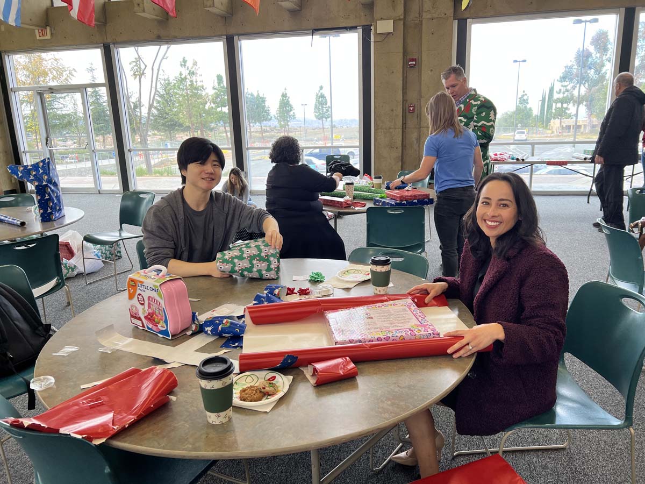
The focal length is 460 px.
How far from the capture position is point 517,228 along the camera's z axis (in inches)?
64.6

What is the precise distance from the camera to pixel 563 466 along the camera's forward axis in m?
2.03

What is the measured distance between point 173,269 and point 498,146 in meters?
7.34

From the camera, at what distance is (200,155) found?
2.32 metres

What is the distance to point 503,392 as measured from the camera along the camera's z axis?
1.55m

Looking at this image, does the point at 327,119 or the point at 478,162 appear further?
the point at 327,119

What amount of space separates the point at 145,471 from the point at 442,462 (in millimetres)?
1315

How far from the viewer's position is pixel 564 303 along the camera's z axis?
1.49 metres

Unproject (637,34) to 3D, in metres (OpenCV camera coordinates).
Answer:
(4.84, -3.19, 7.14)

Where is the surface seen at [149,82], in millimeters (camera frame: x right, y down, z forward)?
(-3391, -3138, 9109)

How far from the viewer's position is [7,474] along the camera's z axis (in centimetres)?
178

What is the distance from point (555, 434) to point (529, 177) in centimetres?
669

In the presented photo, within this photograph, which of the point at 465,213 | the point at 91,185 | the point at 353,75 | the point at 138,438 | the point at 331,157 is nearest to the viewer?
the point at 138,438

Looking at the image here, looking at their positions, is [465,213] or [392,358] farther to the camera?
[465,213]

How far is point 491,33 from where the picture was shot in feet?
25.2

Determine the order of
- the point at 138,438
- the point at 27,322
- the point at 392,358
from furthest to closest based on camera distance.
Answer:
the point at 27,322 > the point at 392,358 > the point at 138,438

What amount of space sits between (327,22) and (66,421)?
8044mm

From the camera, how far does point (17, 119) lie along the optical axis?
391 inches

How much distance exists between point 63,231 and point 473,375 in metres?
6.75

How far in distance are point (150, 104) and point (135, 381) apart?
9.06 metres

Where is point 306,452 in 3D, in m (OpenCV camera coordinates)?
(-0.08, 1.01, 2.23)

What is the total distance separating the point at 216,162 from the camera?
238cm

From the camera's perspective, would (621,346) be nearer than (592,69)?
Yes
